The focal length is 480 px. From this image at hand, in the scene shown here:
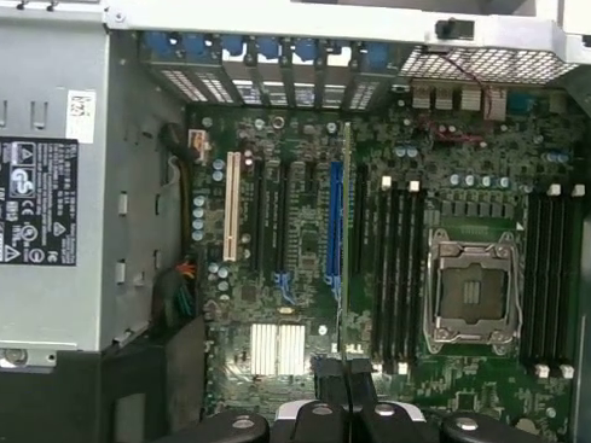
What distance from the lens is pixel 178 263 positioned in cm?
36.3

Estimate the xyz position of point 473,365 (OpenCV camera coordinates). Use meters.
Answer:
(0.148, 0.120, 0.386)

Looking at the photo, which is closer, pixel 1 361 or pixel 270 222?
pixel 1 361

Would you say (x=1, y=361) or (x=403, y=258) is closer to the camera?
(x=1, y=361)

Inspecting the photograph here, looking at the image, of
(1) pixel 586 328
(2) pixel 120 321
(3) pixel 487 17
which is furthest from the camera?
(1) pixel 586 328

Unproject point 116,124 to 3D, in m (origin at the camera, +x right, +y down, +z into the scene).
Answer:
(-0.094, -0.051, 0.257)

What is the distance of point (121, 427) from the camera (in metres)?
0.26

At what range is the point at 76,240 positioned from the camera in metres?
0.25

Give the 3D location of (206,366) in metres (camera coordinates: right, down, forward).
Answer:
(-0.073, 0.118, 0.392)

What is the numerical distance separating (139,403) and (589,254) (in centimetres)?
35.4

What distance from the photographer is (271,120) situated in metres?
0.39

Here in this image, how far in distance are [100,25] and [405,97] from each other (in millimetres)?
232

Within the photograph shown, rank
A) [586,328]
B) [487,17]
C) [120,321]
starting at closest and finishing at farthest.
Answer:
[487,17] → [120,321] → [586,328]

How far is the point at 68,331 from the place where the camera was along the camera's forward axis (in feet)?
0.81

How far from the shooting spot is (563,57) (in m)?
0.24

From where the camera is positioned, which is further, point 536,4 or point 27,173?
point 536,4

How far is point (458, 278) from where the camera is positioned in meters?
0.38

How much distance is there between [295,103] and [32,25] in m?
0.18

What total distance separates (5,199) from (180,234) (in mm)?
154

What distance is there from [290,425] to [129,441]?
198mm

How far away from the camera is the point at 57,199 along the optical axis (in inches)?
9.66

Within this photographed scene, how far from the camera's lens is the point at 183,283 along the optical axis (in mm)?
352

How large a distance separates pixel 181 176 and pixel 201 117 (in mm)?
52
